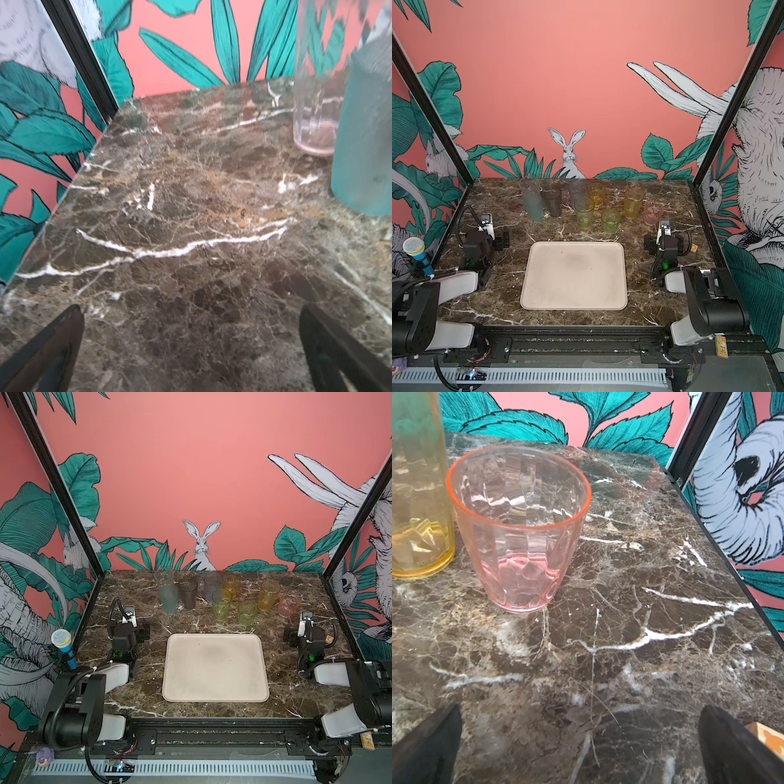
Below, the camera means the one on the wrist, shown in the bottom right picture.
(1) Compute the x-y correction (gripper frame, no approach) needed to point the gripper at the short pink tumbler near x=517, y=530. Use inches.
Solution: 1.2 to the left and 2.0 up
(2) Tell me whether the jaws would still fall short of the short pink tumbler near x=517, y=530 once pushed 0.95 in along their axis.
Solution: yes
